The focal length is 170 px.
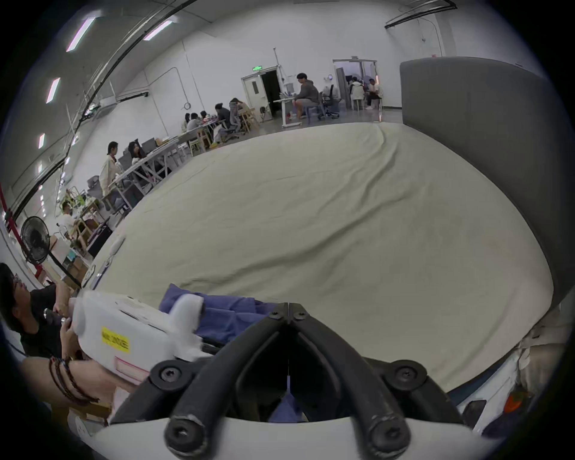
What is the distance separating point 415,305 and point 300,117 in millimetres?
4696

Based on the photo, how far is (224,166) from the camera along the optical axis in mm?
838

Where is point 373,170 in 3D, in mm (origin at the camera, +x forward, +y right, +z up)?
(477, 276, 189)

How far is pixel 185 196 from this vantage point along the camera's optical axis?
680 millimetres

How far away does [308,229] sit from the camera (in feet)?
1.160

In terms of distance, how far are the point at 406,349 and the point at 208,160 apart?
132.1 centimetres

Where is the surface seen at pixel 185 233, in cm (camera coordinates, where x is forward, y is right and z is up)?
(45.7, -30.8, -1.0)

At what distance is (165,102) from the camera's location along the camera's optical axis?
4.902 meters

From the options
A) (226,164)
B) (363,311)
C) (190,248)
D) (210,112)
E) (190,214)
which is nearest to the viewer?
(363,311)

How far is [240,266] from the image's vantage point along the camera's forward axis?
32.3cm

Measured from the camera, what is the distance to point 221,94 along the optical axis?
5.024 m

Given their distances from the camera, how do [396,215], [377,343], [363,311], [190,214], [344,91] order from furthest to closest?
1. [344,91]
2. [190,214]
3. [396,215]
4. [363,311]
5. [377,343]

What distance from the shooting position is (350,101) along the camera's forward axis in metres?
4.684

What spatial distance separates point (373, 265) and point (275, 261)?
17.5 cm

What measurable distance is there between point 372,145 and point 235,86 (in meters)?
7.039

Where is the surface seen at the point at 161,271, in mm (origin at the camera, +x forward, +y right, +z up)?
(363, -332, -108)

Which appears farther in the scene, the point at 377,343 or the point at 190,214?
the point at 190,214

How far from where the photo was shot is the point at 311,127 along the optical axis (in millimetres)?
1103

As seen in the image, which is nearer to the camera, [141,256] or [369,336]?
[369,336]

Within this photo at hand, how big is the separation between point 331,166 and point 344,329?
19.75 inches

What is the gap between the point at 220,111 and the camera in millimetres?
3611

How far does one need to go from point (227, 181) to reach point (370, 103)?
6.712m

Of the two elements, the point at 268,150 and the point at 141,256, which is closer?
the point at 141,256
